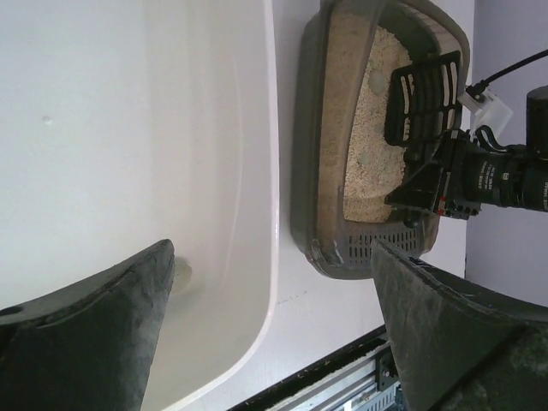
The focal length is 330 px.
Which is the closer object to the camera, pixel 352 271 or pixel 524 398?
pixel 524 398

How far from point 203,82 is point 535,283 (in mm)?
806

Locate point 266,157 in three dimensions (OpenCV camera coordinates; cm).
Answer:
(-0.9, -4.4, 29.6)

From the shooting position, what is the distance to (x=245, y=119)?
0.31 metres

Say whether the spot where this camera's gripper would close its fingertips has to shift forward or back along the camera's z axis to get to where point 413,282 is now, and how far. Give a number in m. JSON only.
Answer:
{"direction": "back", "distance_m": 0.046}

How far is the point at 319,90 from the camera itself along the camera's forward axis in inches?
14.18

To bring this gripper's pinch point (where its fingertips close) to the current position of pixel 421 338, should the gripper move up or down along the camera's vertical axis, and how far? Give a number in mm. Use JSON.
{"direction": "down", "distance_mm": 21}

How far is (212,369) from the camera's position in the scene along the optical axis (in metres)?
0.29

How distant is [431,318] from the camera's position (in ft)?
0.30

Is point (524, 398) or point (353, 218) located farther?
point (353, 218)

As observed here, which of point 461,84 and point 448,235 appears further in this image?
point 448,235

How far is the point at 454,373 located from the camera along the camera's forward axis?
0.08 meters

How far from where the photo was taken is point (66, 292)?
8.9 centimetres

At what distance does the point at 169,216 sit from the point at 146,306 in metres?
0.23

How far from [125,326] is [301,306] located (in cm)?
38.1

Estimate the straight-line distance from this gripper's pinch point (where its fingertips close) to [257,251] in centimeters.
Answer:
17.1

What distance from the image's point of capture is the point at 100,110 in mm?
287

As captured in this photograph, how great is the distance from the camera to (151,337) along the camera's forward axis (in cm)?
12.2

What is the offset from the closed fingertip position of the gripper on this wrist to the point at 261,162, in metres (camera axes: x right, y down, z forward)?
(-0.011, -0.058, 0.153)

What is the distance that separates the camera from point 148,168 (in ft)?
1.04

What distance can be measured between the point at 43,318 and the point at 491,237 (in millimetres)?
905

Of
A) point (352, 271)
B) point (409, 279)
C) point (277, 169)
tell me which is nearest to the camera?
point (409, 279)

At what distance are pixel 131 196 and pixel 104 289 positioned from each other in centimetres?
23.8

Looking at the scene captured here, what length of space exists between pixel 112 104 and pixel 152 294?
0.23m

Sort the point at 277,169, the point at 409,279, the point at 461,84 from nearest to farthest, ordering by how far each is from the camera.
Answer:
the point at 409,279 → the point at 277,169 → the point at 461,84

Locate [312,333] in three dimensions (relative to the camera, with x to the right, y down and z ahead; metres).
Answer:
(0.052, 0.183, 0.477)

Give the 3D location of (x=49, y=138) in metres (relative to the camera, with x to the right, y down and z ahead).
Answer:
(-0.184, -0.055, 0.267)
